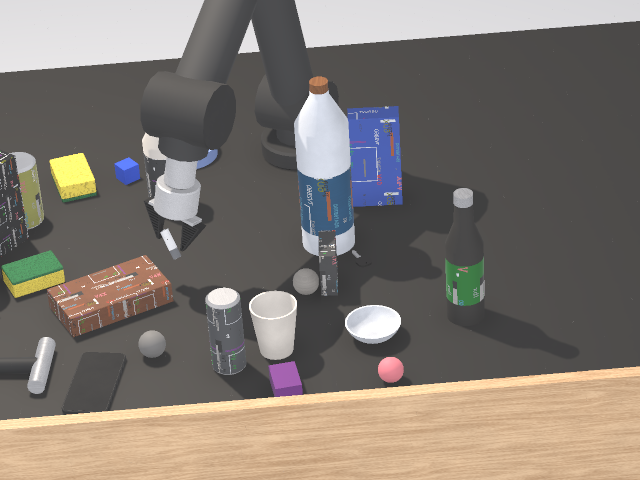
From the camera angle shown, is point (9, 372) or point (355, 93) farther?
point (355, 93)

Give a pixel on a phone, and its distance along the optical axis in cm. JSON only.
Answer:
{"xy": [94, 383], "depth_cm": 333.0}

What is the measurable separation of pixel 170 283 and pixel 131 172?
1.234 feet

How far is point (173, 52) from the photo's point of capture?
558.3 centimetres

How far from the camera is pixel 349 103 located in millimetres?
3994

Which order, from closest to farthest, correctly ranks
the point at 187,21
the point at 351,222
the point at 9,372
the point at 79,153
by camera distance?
the point at 9,372 < the point at 351,222 < the point at 79,153 < the point at 187,21

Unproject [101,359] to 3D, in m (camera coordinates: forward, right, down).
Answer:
(3.379, -0.341, 0.187)

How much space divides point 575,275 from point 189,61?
71.5 centimetres

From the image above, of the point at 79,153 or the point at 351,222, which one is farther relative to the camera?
the point at 79,153

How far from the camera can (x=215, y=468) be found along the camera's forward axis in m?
2.94

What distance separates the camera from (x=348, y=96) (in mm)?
4015

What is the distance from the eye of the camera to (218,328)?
328.8 centimetres

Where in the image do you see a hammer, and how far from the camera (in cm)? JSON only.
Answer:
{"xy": [32, 365], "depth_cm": 335.7}

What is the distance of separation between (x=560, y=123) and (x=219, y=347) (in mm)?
909

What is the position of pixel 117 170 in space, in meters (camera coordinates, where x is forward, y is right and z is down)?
(3.810, -0.357, -0.122)

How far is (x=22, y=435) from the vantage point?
288.8cm

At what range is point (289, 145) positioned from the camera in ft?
12.53

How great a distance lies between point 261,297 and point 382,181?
1.363 ft

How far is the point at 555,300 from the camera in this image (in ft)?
11.33
